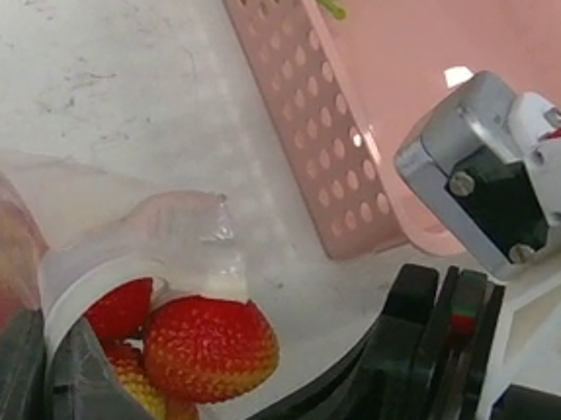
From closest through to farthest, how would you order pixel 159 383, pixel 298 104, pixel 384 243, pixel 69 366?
1. pixel 69 366
2. pixel 159 383
3. pixel 384 243
4. pixel 298 104

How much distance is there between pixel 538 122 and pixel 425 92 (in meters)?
0.26

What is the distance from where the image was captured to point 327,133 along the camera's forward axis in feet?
1.25

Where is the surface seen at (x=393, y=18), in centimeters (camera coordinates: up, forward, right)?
(10.0, 47.2, 5.6)

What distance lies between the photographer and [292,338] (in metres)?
0.41

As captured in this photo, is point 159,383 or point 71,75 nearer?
point 159,383

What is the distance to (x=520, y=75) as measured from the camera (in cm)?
49.4

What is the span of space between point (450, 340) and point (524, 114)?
60mm

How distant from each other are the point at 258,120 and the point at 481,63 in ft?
0.43

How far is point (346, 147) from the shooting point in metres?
0.37

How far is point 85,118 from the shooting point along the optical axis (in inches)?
15.64

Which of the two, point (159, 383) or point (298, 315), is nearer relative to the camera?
point (159, 383)

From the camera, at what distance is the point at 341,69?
35.5 cm

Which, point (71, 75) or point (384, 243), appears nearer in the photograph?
point (384, 243)

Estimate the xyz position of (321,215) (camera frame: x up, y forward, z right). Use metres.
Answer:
(-0.003, 0.414, 0.017)

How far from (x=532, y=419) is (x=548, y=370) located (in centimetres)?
23.8

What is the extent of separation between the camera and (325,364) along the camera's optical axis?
0.41 m

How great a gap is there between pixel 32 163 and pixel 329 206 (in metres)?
0.14

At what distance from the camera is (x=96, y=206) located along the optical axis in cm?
38.9

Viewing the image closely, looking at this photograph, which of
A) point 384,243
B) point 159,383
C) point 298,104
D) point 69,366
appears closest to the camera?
point 69,366

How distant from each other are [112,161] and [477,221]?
22.3cm

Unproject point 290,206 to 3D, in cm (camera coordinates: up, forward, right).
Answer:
(0.2, 42.7, 0.3)

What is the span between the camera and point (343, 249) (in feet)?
1.33
